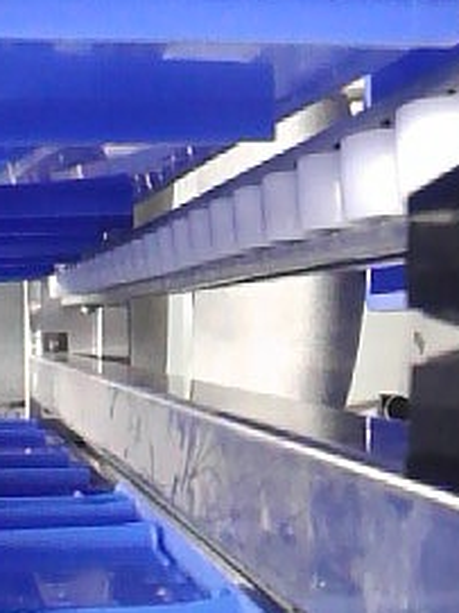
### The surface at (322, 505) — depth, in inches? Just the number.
10.5

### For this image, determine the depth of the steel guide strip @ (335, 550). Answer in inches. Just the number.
10.2

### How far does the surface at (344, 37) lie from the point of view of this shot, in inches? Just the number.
8.3

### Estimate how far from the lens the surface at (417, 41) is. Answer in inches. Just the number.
8.4

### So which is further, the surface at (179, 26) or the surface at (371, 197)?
surface at (371, 197)

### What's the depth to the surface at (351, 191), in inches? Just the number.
12.1

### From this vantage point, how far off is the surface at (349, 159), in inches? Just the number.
12.1

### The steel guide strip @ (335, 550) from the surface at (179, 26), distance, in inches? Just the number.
5.0

